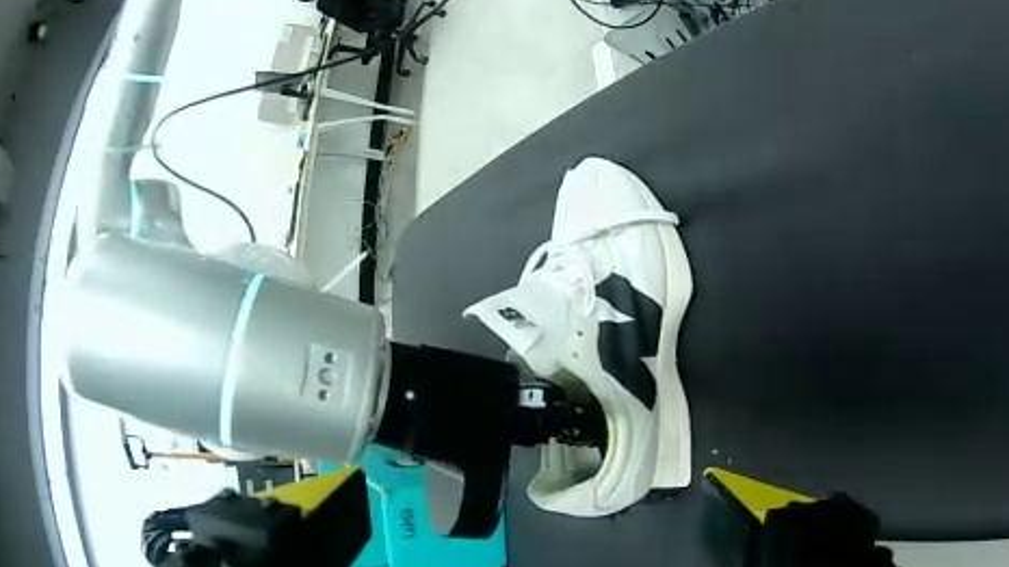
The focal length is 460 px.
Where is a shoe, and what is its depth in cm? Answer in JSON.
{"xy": [592, 317], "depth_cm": 32.2}
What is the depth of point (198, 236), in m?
2.522
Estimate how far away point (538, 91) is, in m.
1.800
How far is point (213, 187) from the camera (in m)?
2.619
